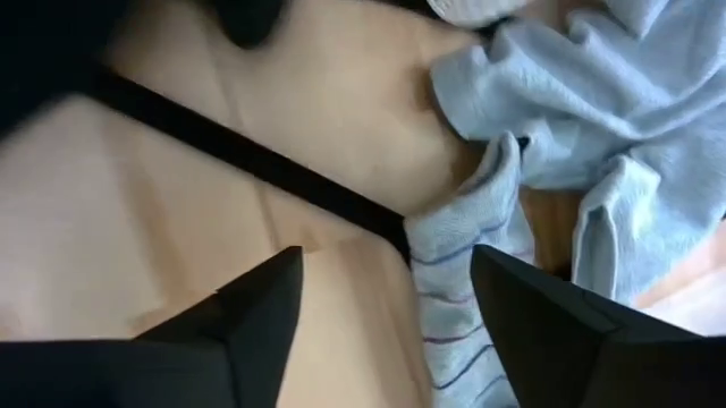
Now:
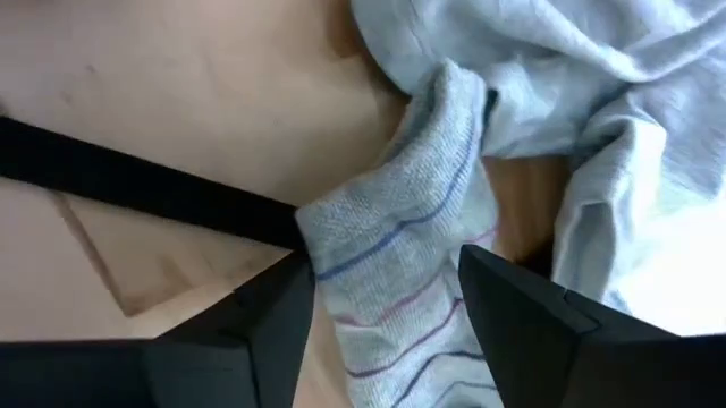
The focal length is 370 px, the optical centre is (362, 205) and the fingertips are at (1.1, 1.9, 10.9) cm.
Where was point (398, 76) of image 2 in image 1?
[460, 127]
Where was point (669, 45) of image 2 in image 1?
[658, 115]
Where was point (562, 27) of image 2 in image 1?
[572, 99]
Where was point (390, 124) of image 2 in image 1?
[453, 154]
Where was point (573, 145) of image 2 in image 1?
[588, 183]
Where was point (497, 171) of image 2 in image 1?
[529, 198]
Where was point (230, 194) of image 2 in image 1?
[356, 198]
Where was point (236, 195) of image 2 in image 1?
[359, 199]
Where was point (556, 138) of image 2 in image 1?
[574, 176]
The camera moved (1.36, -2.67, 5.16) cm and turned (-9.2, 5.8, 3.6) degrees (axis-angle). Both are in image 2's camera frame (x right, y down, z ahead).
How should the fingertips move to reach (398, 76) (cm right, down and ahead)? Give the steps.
Same point in image 1: (460, 127)
Lens distortion: small
Without the rotation = (460, 127) rotated by (9.2, -5.8, -3.6) degrees = (417, 59)
Shift in x = 417 − 398 = 19 px
Pixels from centre = 417 − 362 = 55 px
Depth = (focal length × move right − pixels from centre × move ahead) ÷ shift = (370 × 1.36 − 55 × 5.16) ÷ 19 = (503.2 − 283.8) ÷ 19 = 219.4 ÷ 19 = 11.5 cm
Right of the camera = (x − centre x) × depth ÷ focal length = (398 − 362) × 11.5 ÷ 370 = 1.1 cm
Down from the camera = (y − centre y) × depth ÷ focal length = (76 − 205) × 11.5 ÷ 370 = -4.0 cm
From the fingertips = (right, down, depth) − fingertips = (1.1, -4.0, 11.5) − (1.1, 1.9, 10.9) = (0.0, -5.9, 0.6) cm
Between the fingers? no
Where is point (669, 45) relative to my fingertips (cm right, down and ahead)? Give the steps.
Same point in image 1: (658, 115)
Lens distortion: small
Without the rotation = (658, 115) rotated by (9.2, -5.8, -3.6) degrees = (607, 41)
Shift in x = 607 − 669 = -62 px
Pixels from centre = 607 − 362 = 245 px
Depth = (focal length × move right − pixels from centre × move ahead) ÷ shift = (370 × 1.36 − 245 × 5.16) ÷ (-62) = (503.2 − 1264.2) ÷ (-62) = -761 ÷ (-62) = 12.3 cm
Right of the camera ≈ 10.4 cm
Down from the camera ≈ -5.3 cm
From the fingertips = (right, down, depth) − fingertips = (10.4, -5.3, 12.3) − (1.1, 1.9, 10.9) = (9.3, -7.2, 1.4) cm
Between the fingers? no
